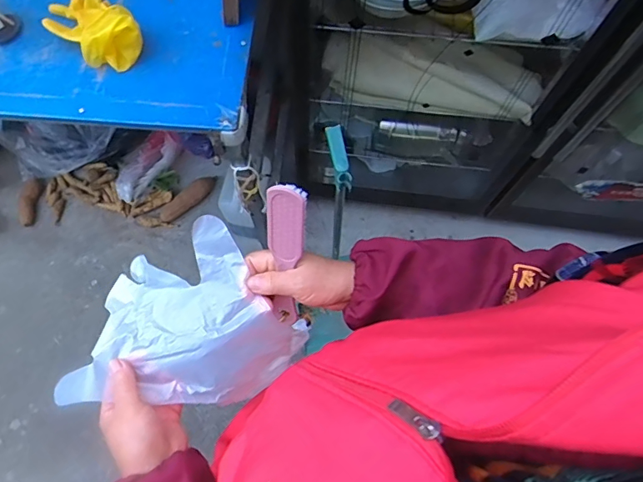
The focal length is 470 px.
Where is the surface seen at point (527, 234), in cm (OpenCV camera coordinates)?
(62.1, -1.8, 150.2)

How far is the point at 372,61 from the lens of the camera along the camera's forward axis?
43.72 inches

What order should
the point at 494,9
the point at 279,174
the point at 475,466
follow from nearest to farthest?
the point at 475,466
the point at 494,9
the point at 279,174

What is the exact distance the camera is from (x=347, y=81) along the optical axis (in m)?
1.102

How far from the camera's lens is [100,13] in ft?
2.363

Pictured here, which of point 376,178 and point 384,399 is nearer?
point 384,399

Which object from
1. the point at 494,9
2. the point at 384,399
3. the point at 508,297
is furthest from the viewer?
the point at 494,9

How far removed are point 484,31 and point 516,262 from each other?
24.34 inches

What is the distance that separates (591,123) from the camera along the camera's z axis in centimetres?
113.9

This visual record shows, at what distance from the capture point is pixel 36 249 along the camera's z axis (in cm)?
143.5

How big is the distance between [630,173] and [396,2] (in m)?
0.806

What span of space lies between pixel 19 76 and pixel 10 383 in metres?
0.975

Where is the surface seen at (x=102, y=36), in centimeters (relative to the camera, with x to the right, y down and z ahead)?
(-33.2, -30.8, 69.6)

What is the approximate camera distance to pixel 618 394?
154 millimetres

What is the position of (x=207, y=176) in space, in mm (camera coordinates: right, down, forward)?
(-379, -211, 1532)

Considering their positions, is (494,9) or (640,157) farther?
(640,157)

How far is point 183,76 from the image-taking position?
74.7cm

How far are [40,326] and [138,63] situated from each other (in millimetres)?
993

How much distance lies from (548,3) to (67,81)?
0.848 meters

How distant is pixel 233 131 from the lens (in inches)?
28.23

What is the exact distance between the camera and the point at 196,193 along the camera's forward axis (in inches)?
56.33

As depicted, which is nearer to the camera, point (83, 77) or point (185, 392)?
point (185, 392)

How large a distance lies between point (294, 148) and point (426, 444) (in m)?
1.126
